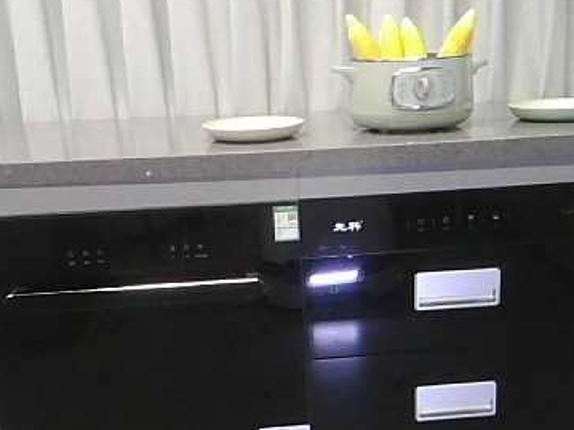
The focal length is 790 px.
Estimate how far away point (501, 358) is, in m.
1.562
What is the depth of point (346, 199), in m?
1.416
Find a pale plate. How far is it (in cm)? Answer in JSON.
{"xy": [242, 127], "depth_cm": 156.1}
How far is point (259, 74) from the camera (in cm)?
194.3
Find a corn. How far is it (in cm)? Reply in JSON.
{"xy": [461, 34], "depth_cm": 151.8}
